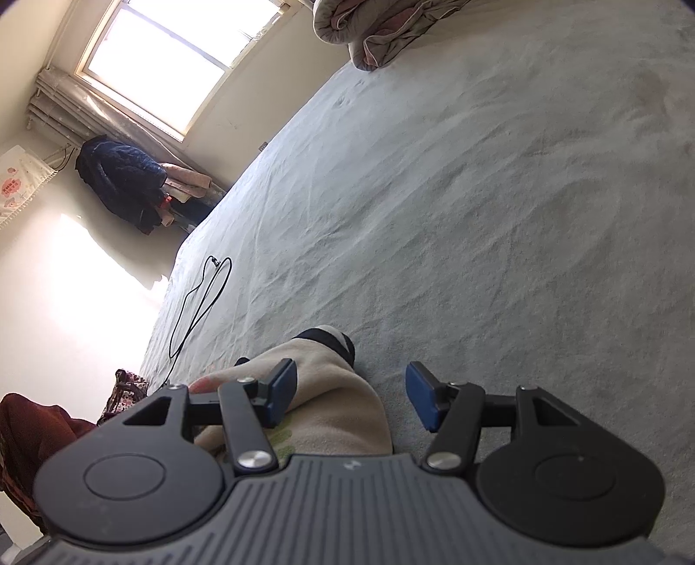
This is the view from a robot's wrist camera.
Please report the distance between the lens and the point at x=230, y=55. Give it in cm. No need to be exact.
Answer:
181 cm
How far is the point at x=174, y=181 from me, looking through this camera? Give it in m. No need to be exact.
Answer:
2.13 m
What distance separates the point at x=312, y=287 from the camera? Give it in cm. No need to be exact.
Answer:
38 cm
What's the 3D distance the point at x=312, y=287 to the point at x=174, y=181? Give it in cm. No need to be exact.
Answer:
233 cm
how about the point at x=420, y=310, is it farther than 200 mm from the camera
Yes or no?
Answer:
yes
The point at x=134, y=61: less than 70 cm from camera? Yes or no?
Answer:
no
